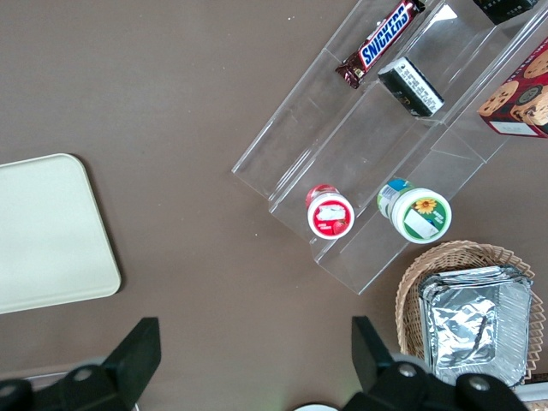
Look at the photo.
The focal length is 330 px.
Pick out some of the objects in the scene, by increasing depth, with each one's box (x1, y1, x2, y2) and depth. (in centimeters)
red cookie box: [478, 39, 548, 138]; 31.7 cm
green white round container: [378, 179, 452, 244]; 32.6 cm
chocolate bar: [378, 57, 444, 116]; 37.8 cm
red white round container: [306, 184, 354, 240]; 39.2 cm
chocolate bar: [336, 0, 425, 89]; 46.8 cm
clear plastic tray: [233, 0, 548, 294]; 53.2 cm
brown wicker basket: [396, 241, 545, 379]; 54.8 cm
silver foil package: [419, 265, 532, 386]; 55.1 cm
white cutting board: [0, 154, 121, 313]; 59.2 cm

